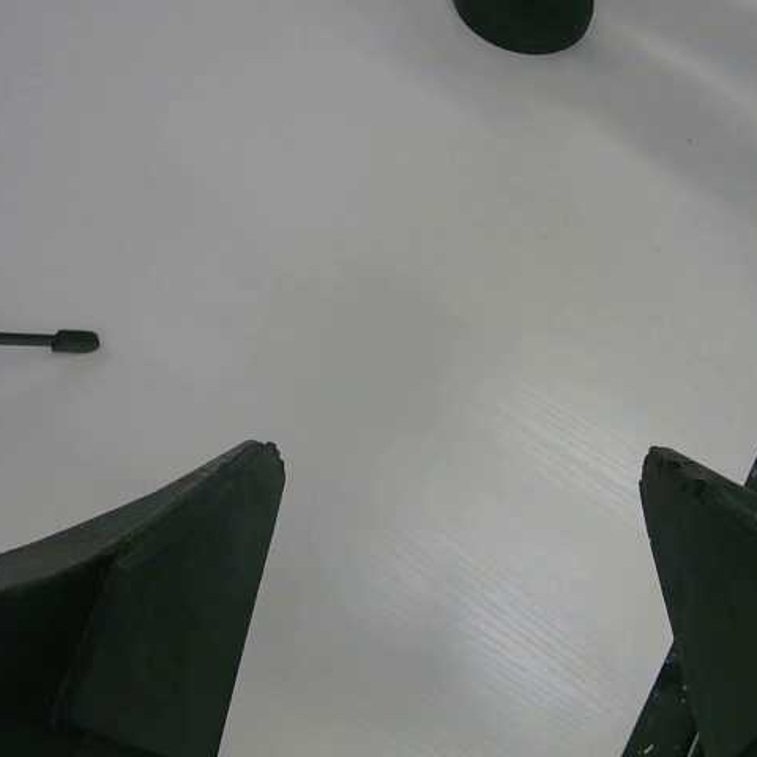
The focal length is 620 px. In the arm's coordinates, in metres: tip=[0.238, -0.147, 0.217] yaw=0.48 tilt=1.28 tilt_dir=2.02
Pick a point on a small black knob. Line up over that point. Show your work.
Small black knob: pixel (532, 27)
Where the gripper would land: (418, 559)
Offset right in the picture ≈ 0.074 m
Offset up in the picture ≈ 0.398 m
Picture right, in the arm's axes = (cos(yaw), sin(yaw)) = (cos(0.48), sin(0.48)) = (0.887, 0.462)
Picture up, in the arm's axes = (-sin(yaw), cos(yaw)) = (-0.462, 0.887)
Move = offset right × picture right + offset up × picture up = 0.074 × (0.887, 0.462) + 0.398 × (-0.462, 0.887) = (-0.118, 0.387) m
Target = tip + move = (0.238, -0.147) + (-0.118, 0.387) = (0.120, 0.240) m
Distance to move = √((-0.118)² + 0.387²) = 0.405 m
Lined up already (within 0.02 m)? 0.405 ≥ 0.02, so no
